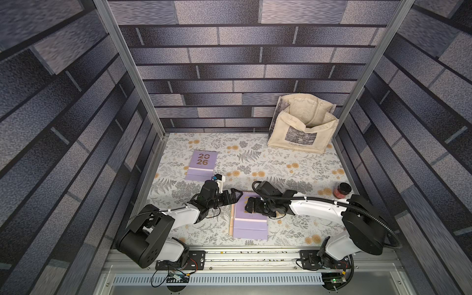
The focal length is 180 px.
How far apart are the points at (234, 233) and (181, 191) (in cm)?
36.7
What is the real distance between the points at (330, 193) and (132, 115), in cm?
112.8
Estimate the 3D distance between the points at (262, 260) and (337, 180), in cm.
59.4
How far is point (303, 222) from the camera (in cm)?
86.0
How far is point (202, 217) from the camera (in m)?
0.683
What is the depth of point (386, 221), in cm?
46.9
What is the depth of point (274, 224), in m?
0.856
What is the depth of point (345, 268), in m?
0.704
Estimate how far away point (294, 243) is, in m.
0.802
